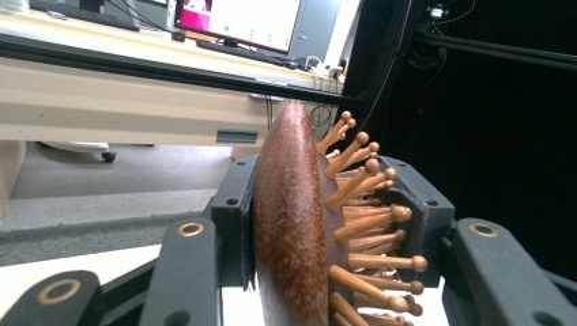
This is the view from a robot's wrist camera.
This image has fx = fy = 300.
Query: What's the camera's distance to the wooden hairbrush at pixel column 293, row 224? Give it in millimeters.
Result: 70
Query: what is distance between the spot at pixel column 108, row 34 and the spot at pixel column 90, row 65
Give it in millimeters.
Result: 298
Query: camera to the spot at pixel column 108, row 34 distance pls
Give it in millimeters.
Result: 988
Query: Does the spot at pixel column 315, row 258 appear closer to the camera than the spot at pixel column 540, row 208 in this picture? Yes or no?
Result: Yes.
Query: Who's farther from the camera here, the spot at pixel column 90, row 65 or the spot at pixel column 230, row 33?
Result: spot at pixel column 230, row 33
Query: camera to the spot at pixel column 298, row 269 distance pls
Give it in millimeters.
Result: 66
